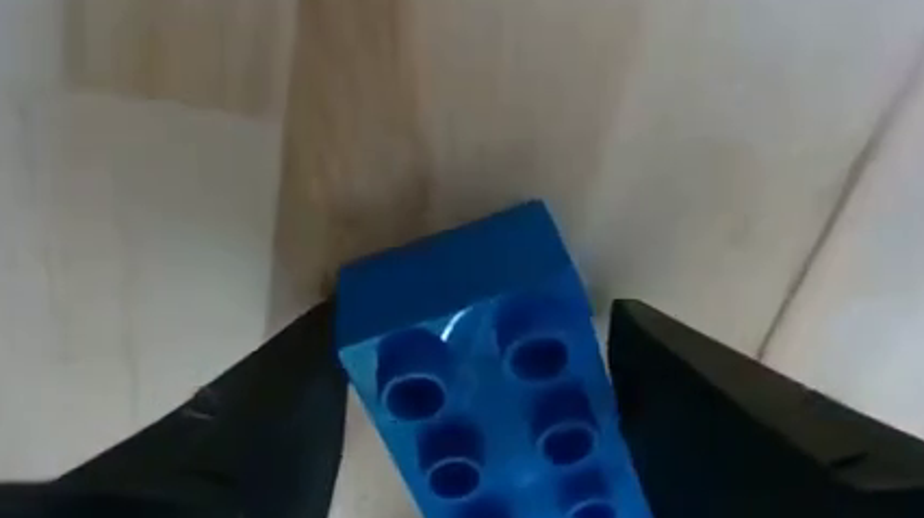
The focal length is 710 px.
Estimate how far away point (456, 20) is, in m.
0.088
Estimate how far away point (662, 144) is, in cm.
9.8
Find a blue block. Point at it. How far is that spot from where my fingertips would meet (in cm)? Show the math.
Where the fingertips would meet: at (496, 337), depth ≈ 10.9 cm
Blue block: at (463, 308), depth ≈ 8.6 cm
Forward = object depth - fingertip depth = 8.6 - 10.9 = -2.3 cm
Right of the fingertips ≈ -0.6 cm
Down from the fingertips ≈ -0.7 cm
Total distance = √(forward² + right² + down²) = √((-2.3)² + (-0.6)² + (-0.7)²) = 2.5 cm
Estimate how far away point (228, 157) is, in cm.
9.4
